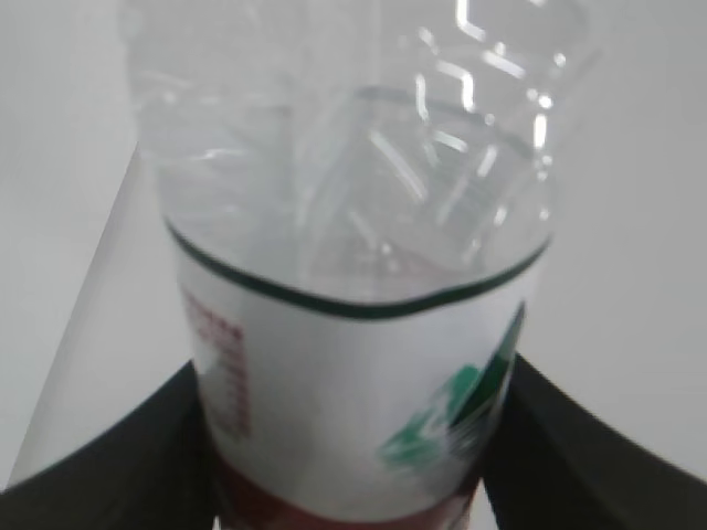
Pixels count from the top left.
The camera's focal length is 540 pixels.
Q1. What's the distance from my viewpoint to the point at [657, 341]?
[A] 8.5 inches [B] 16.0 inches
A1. B

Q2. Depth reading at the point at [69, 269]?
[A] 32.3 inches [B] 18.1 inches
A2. B

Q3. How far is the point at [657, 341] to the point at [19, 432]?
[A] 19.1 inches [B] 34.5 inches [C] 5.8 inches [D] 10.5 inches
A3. A

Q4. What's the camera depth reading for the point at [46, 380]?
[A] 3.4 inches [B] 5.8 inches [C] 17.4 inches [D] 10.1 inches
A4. C

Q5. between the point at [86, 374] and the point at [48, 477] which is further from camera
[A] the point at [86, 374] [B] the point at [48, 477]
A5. A

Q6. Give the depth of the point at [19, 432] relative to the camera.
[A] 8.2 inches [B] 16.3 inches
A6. B

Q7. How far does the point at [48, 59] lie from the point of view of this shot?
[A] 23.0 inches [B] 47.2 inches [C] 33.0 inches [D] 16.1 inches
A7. D

